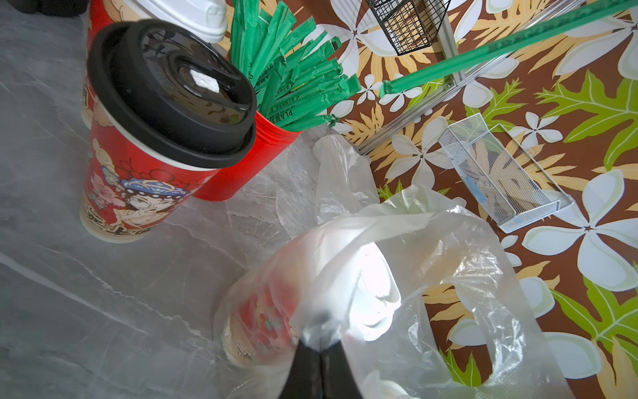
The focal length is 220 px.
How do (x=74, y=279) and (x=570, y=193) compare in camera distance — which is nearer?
(x=74, y=279)

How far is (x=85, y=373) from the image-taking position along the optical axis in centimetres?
16.7

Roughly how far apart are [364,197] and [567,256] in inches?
18.26

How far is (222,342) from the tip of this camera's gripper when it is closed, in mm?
199

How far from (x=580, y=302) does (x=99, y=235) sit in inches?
32.44

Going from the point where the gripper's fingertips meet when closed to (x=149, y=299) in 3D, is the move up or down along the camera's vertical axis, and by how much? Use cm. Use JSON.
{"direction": "down", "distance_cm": 4.1}

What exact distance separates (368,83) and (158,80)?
682 millimetres

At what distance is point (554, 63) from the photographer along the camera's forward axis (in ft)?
1.945

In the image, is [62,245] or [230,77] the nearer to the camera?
[230,77]

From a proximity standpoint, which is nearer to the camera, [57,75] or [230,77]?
[230,77]

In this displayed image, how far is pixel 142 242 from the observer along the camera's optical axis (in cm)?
22.9

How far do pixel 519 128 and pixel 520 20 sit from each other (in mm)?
283

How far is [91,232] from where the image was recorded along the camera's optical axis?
20.1 cm

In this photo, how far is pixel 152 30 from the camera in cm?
11.6

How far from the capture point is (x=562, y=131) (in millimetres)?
550

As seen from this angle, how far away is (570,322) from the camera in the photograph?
0.479m

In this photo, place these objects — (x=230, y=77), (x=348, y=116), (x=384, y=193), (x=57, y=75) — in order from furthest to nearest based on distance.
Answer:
(x=384, y=193)
(x=348, y=116)
(x=57, y=75)
(x=230, y=77)

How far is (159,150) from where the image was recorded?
112 mm

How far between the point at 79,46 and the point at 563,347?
0.958 metres

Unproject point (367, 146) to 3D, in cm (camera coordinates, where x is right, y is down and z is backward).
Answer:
(20.3, -19.5, -91.4)

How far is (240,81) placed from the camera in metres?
0.153

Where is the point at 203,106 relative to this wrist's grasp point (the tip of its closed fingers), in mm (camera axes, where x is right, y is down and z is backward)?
(-62, -97, -27)

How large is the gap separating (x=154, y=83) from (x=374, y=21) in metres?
0.596

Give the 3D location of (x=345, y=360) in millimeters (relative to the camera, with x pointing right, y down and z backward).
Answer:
(8, 46, -68)

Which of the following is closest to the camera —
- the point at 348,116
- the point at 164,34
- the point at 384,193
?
the point at 164,34

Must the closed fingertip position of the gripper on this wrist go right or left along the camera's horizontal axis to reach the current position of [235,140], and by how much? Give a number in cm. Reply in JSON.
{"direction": "left", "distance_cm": 5.1}

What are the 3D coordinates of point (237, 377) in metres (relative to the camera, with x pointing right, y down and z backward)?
(-0.085, 0.178, -0.236)
